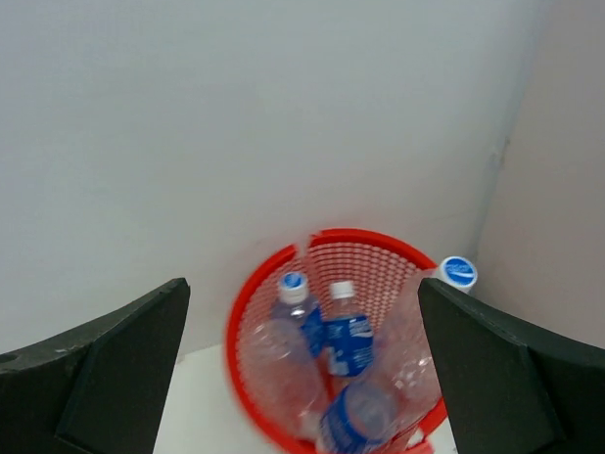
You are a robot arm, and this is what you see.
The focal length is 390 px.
The spot at <556, 262> appears at a camera distance of 46 centimeters.
The z-distance from the camera to the spot at <213, 67> is 31 centimeters.
The depth of the spot at <238, 249> is 47 centimeters.
Checking the spot at <584, 15> against the spot at <208, 364>, the one with less depth is the spot at <584, 15>.
Between the spot at <81, 272> and the spot at <382, 29>, the greater distance from the camera belongs to the spot at <81, 272>.
The spot at <81, 272> and the spot at <238, 249> are 18 centimeters apart.
As the crow flies, the spot at <382, 29> to the spot at <556, 262> is 35 centimeters.
